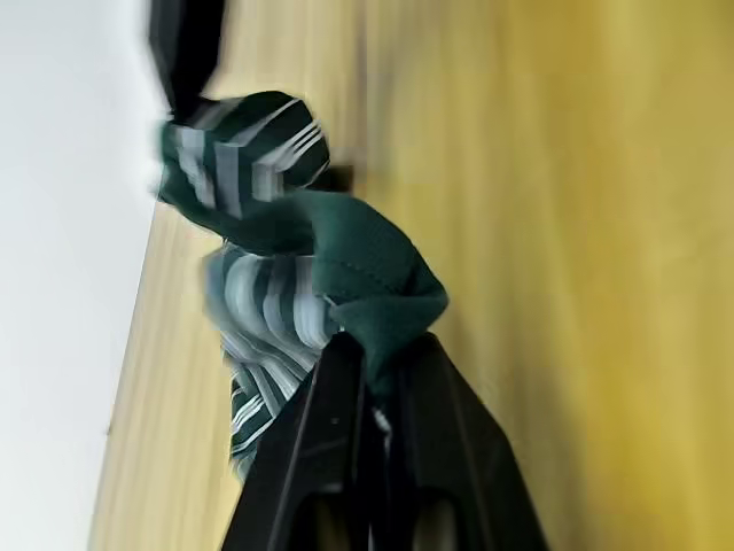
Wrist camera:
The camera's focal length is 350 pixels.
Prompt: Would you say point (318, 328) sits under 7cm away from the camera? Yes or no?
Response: No.

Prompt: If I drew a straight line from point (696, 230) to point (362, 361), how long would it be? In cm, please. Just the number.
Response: 11.8

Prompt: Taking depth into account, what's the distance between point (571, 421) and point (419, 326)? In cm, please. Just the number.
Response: 8.3

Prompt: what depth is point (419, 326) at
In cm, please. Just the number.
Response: 7.4

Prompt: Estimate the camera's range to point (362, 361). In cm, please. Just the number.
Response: 6.9

